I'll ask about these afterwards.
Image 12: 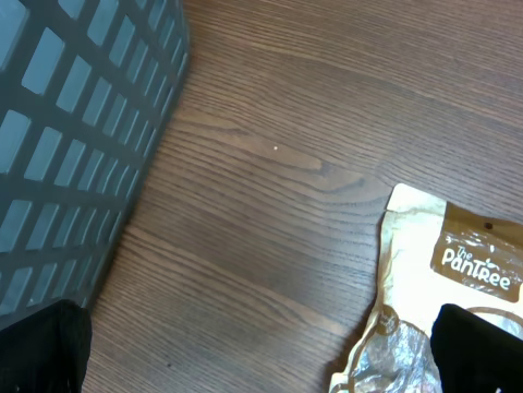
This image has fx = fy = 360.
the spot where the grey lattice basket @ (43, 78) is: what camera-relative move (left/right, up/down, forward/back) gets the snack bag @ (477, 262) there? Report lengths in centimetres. Left by 26.5 cm, up by 10.2 cm, back by 12.1 cm.
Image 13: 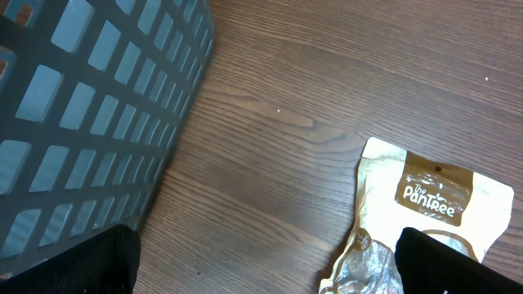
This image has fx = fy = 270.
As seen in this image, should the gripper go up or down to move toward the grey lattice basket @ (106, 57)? Up.
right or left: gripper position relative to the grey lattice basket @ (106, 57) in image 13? Right.
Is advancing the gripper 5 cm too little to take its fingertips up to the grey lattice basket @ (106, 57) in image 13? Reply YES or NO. YES.
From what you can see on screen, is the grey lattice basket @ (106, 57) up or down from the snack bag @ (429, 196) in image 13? Up.
